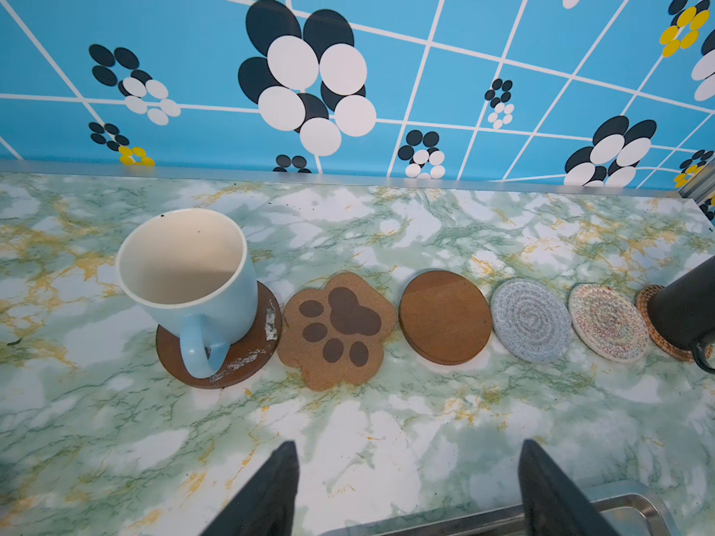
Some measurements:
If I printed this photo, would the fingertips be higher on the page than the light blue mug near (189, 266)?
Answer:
No.
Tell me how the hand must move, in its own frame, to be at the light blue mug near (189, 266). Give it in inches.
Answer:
Left 7.5 inches, down 1.5 inches, forward 7.8 inches.
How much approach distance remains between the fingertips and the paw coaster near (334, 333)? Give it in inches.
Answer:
8.8 inches.
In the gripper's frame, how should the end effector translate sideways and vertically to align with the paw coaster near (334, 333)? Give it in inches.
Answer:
Left 2.9 inches, down 4.9 inches.
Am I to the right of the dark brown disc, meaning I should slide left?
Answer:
Yes.
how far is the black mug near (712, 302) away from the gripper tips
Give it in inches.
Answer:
17.6 inches.
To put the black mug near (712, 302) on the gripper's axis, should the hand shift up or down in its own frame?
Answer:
Down.
